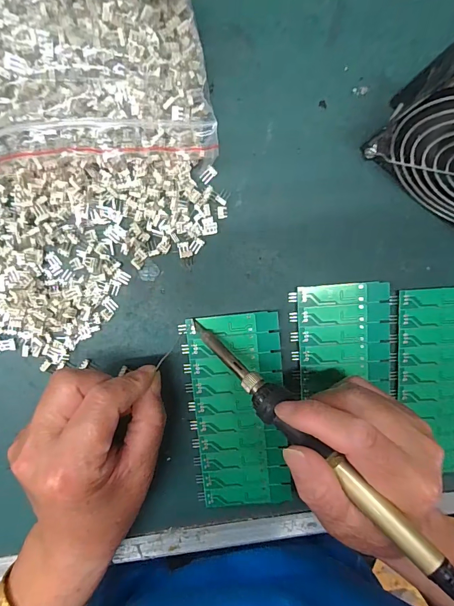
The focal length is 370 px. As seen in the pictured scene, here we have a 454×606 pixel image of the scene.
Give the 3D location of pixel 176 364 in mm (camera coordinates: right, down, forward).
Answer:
(-36, 44, 259)

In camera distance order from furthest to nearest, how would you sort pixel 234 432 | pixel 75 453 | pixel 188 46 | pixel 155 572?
pixel 155 572 > pixel 234 432 > pixel 188 46 > pixel 75 453

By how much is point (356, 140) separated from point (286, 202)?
0.062 meters

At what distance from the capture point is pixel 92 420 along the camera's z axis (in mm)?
176

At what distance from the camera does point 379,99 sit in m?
0.271

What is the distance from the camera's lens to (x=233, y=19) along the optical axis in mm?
255

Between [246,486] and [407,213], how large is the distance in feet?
0.739

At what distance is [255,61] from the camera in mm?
258

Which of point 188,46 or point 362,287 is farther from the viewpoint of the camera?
point 362,287

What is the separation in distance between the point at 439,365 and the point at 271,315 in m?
0.131

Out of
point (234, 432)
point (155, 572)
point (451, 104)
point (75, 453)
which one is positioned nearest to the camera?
point (75, 453)

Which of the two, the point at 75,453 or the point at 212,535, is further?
the point at 212,535

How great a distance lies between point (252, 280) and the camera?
0.264 m

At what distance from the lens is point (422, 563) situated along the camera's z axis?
0.165 m

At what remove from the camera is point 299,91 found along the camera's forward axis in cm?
26.2

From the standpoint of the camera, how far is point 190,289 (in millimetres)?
260

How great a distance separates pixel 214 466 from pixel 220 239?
0.530 feet

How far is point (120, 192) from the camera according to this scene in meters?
0.245

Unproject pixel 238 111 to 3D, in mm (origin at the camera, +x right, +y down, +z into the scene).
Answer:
(7, -124, 258)

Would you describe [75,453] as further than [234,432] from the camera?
No

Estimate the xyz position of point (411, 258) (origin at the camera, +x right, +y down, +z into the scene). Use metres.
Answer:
(0.131, -0.030, 0.277)

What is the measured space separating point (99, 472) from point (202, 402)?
95 millimetres

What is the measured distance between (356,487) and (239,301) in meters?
0.135
